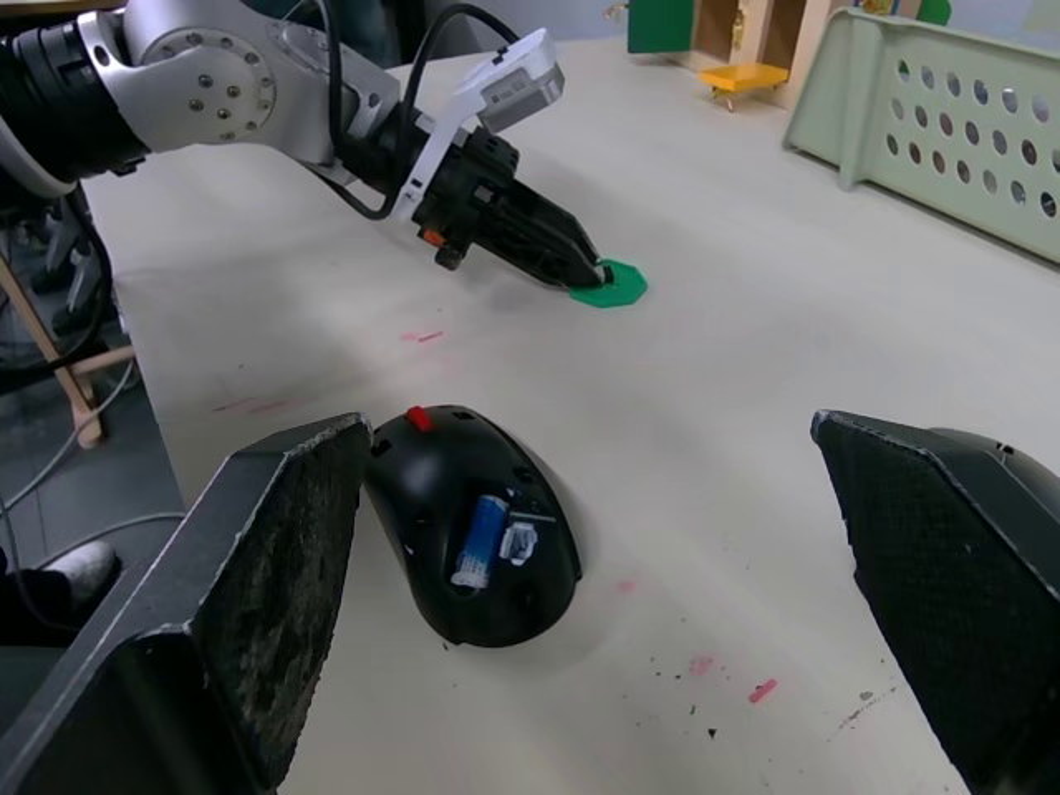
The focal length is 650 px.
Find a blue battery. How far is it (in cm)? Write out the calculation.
Position in the image: (491, 509)
Endpoints: (467, 585), (497, 497)
Size in the image = √((497 - 467)² + (585 - 497)²) = 93 px
Actual size ≈ 3.1 cm
Distance from the camera = focal length · actual size / size in the image = 650 · 3.1 / 93 = 21.7 cm
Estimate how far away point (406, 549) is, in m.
0.22
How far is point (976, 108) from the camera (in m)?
0.41
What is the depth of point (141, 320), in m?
0.35
